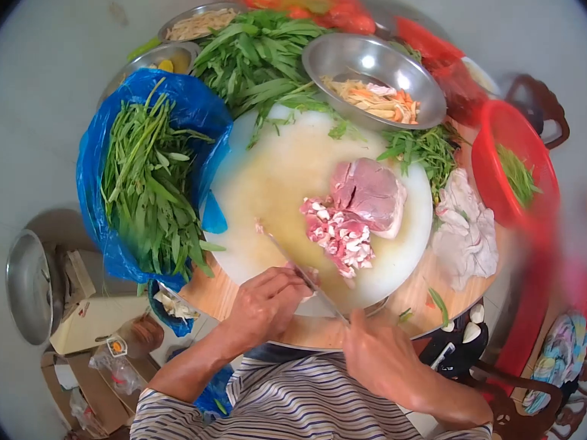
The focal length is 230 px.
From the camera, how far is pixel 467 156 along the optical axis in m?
0.46

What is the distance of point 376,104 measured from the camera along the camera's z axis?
397 mm

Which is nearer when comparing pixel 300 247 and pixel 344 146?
pixel 300 247

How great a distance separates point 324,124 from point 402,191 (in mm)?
196

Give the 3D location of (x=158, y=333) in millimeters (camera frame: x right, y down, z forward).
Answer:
(-689, 568, 941)

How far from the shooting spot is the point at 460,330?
653 mm

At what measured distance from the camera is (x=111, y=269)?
11.39 inches

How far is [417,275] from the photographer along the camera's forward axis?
38.7 centimetres

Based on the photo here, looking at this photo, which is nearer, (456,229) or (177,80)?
(177,80)

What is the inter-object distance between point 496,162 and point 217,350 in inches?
23.72

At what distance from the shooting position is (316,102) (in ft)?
1.41

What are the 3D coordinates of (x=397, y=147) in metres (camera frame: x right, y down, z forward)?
(0.196, -0.138, 0.397)

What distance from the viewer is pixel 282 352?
43.2 centimetres

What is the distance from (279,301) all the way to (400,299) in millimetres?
237

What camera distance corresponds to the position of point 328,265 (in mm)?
355

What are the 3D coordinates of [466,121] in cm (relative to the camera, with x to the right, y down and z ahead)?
(48.8, -28.4, 48.3)

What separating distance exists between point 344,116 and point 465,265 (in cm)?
36.6

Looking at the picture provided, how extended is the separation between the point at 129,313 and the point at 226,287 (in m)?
1.48

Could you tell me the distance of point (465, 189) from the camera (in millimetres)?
393

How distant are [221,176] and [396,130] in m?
0.33

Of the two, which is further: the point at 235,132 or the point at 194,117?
the point at 235,132
